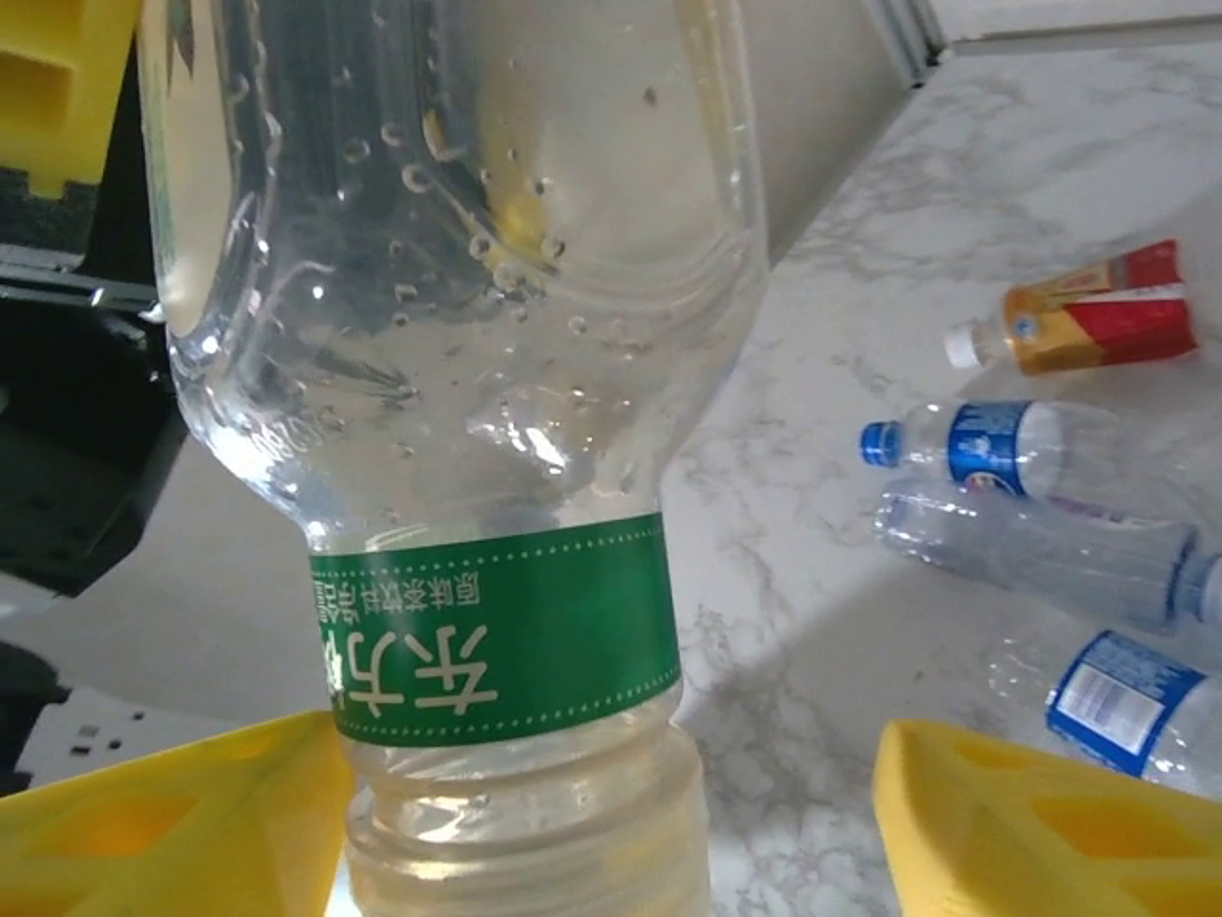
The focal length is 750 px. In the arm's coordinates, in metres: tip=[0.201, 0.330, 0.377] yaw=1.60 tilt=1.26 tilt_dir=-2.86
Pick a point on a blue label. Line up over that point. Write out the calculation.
Blue label: pixel (1121, 688)
Spot straight below the gripper: (615, 755)
Offset right in the image: about 0.042 m
Offset up in the image: about 0.112 m
Image right, in the arm's axes = (cos(yaw), sin(yaw)) = (cos(1.60), sin(1.60)) = (-0.029, 1.000)
Image up, in the arm's axes = (-sin(yaw), cos(yaw)) = (-1.000, -0.029)
Move = offset right * image right + offset up * image up = 0.042 * (-0.029, 1.000) + 0.112 * (-1.000, -0.029) = (-0.113, 0.039) m
Goal = tip + move = (0.201, 0.330) + (-0.113, 0.039) = (0.088, 0.369) m
Length of the move = sqrt((-0.113)^2 + 0.039^2) = 0.120 m
Lined up before moving (within 0.02 m)? 0.120 >= 0.02, so no
